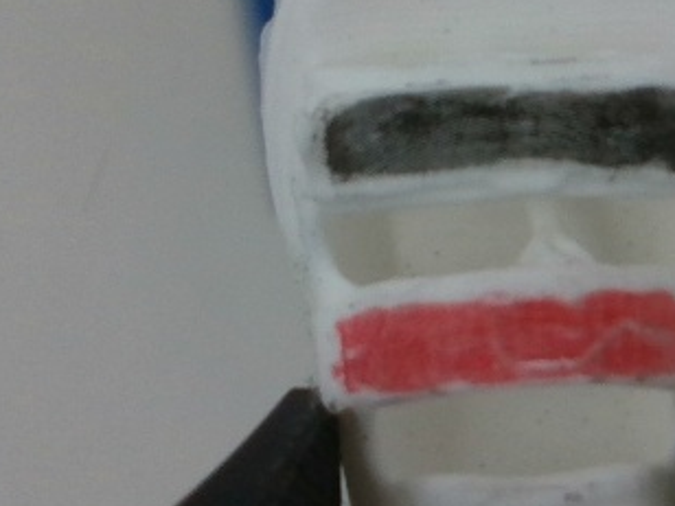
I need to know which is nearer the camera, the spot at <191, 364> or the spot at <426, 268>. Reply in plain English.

Of the spot at <191, 364> and the spot at <426, 268>, the lower depth value goes to the spot at <426, 268>.

